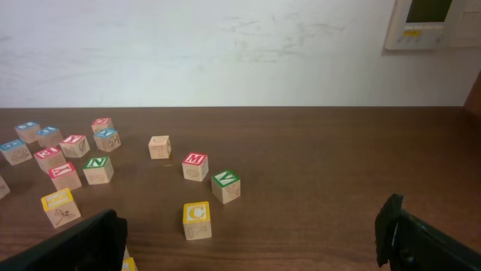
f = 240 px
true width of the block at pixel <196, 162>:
3.8 centimetres
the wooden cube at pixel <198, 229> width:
3.0 centimetres
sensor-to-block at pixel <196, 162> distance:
36.8 centimetres
